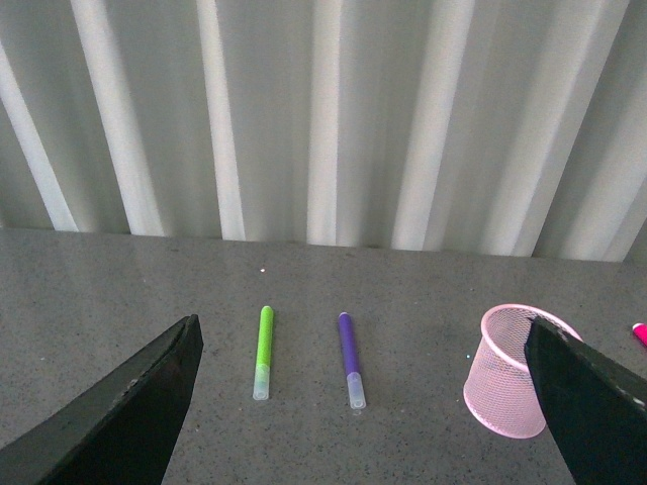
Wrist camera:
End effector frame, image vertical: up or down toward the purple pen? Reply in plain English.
To line up on the purple pen, the camera view shows the gripper should go down.

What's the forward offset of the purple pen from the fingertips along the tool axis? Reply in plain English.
Only counting the approach direction, the purple pen is forward of the fingertip plane by 24 cm.

